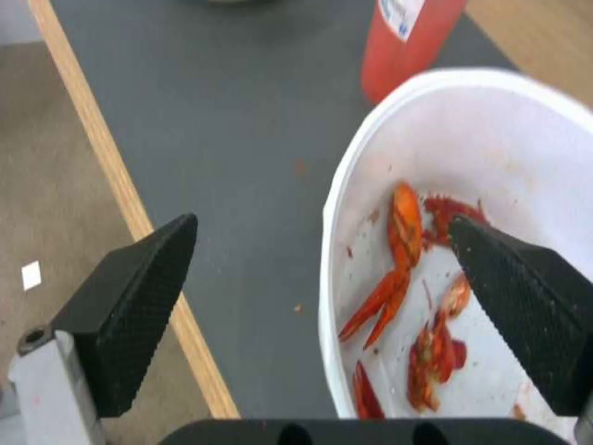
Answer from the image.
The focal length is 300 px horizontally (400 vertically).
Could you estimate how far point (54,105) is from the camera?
Around 118.4 centimeters
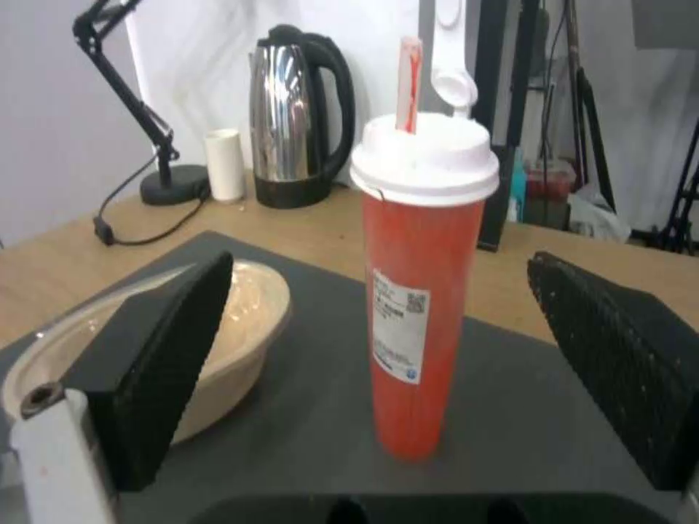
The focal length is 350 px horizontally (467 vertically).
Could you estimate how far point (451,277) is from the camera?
Around 21.0 centimeters
